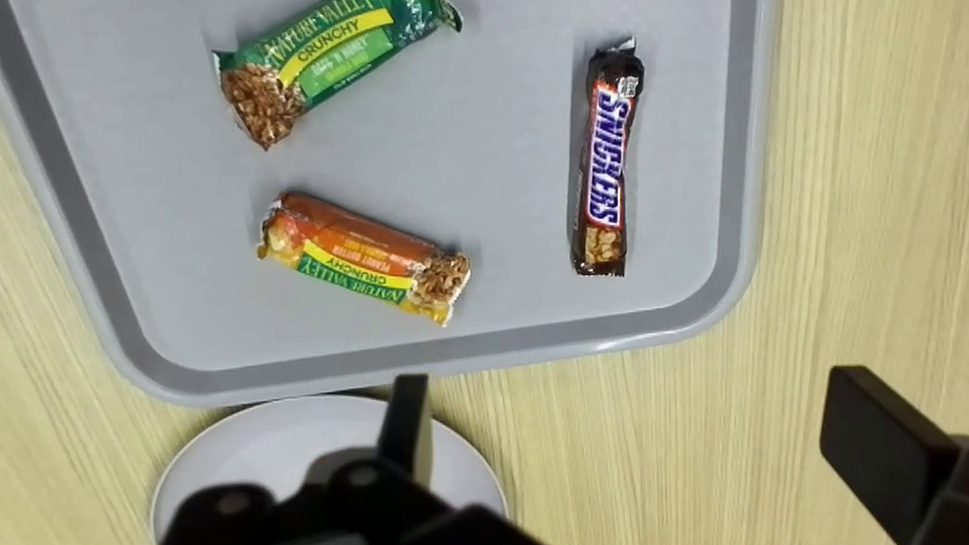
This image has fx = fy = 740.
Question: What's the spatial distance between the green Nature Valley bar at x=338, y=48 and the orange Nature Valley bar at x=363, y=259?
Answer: I get 11.6 centimeters.

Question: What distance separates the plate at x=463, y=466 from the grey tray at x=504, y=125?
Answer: Best guess: 25.0 centimeters.

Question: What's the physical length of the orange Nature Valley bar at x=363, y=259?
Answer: My estimate is 12.2 centimeters.

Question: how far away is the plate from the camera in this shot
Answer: About 54.4 centimeters from the camera.

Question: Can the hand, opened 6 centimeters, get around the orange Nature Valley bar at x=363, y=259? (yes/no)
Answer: yes

